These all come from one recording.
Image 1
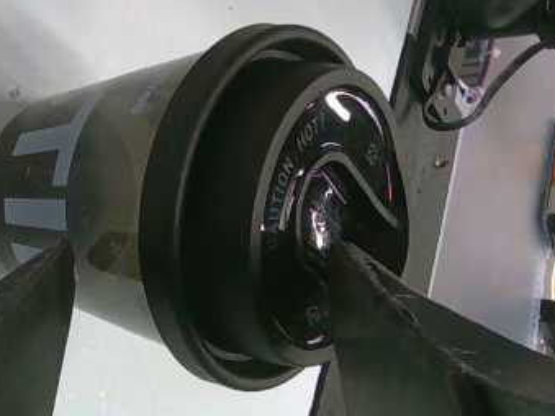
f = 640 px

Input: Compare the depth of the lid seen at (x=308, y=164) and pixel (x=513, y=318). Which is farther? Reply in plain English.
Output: Pixel (x=513, y=318) is more distant.
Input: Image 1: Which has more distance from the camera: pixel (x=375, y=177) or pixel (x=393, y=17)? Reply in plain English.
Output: Pixel (x=393, y=17) is the farther one.
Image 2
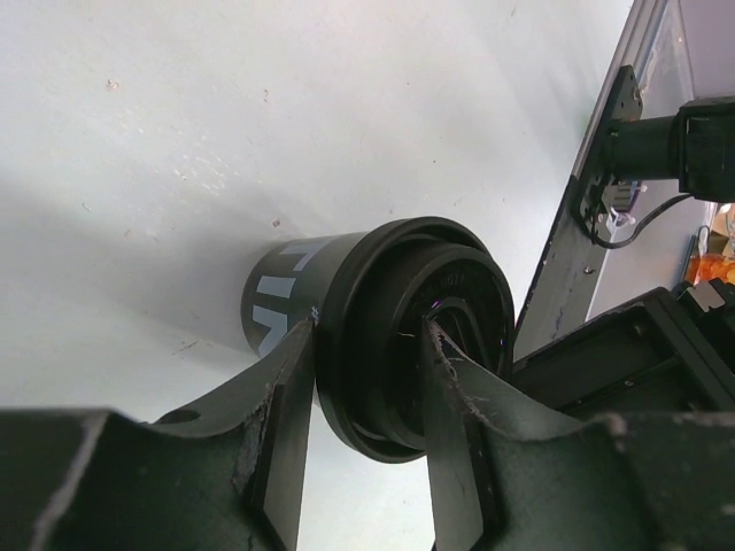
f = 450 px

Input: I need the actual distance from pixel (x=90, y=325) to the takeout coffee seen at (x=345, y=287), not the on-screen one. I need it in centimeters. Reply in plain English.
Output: 10.8 cm
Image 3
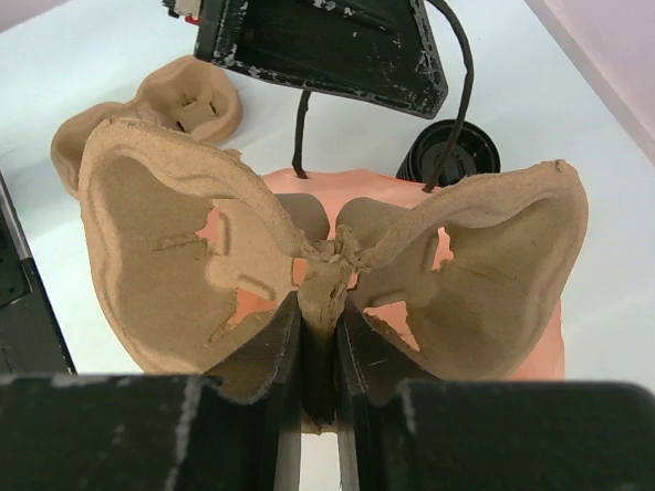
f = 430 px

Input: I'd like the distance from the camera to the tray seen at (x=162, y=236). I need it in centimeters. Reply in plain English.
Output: About 17.2 cm from the camera.
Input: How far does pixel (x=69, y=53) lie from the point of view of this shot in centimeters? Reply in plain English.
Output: Somewhere near 57.4 cm.
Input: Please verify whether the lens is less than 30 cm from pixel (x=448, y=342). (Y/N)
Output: Y.
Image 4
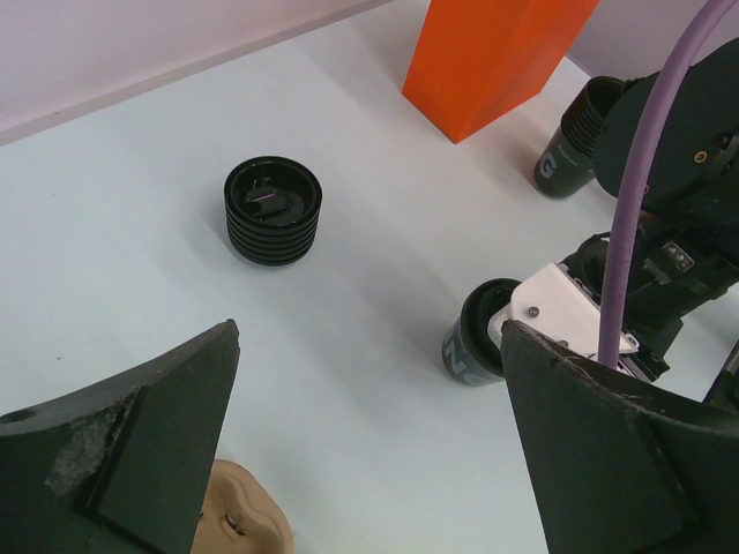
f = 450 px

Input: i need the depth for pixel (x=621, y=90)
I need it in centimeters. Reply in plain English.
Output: 52.0 cm from the camera.
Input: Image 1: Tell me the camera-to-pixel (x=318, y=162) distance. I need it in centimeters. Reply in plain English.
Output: 14.3 cm from the camera.
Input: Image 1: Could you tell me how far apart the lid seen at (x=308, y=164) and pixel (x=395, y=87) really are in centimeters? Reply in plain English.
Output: Roughly 32.8 cm.
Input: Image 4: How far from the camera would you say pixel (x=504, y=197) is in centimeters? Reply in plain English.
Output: 58.5 cm or so.
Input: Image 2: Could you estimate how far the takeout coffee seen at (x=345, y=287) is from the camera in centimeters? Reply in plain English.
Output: Looks like 13.1 cm.
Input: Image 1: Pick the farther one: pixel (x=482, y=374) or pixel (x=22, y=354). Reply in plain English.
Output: Pixel (x=22, y=354), I'd say.
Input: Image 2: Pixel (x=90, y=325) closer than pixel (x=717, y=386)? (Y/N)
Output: N.
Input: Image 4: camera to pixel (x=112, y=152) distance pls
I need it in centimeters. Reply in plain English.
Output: It's roughly 49.0 cm from the lens.
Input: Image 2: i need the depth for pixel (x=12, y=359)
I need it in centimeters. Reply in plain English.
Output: Depth: 15.4 cm.
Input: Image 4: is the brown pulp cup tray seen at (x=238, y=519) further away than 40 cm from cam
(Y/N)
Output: N.
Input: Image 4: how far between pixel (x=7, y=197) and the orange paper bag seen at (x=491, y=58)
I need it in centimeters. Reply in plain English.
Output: Roughly 52.4 cm in a straight line.
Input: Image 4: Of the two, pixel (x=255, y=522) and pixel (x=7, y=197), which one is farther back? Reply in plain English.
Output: Pixel (x=7, y=197), by depth.
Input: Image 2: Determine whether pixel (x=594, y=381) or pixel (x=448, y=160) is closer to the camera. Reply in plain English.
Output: Going with pixel (x=594, y=381).
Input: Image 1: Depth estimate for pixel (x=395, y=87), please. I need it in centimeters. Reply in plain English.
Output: I'd say 45.2 cm.
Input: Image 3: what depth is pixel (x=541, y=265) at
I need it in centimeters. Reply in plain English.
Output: Somewhere near 15.1 cm.
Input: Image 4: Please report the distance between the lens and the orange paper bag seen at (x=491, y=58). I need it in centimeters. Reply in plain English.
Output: 50.1 cm from the camera.
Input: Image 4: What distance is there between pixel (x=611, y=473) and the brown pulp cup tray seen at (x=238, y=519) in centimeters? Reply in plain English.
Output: I'd say 32.2 cm.
